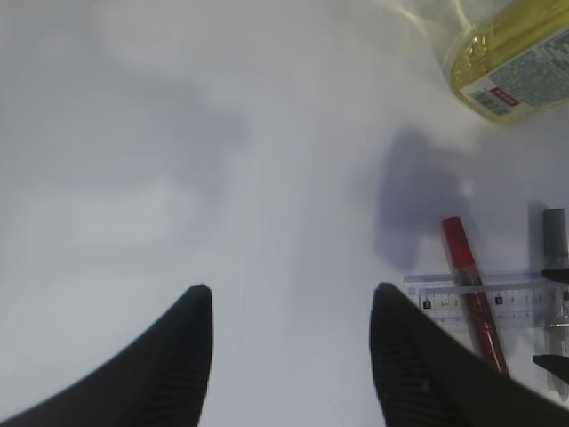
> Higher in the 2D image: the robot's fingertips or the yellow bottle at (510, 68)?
The yellow bottle at (510, 68).
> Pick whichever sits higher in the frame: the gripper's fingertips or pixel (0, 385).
The gripper's fingertips.
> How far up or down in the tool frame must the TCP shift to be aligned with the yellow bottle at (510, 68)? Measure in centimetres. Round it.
Up 5 centimetres.
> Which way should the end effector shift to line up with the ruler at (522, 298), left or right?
Right.
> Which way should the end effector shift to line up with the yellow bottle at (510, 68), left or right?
Right.
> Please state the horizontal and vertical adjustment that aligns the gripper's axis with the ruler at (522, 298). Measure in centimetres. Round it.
Right 16 centimetres and down 10 centimetres.
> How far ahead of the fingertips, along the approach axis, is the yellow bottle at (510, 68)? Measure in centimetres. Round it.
16 centimetres.
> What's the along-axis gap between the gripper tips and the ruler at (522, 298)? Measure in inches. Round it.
6 inches.
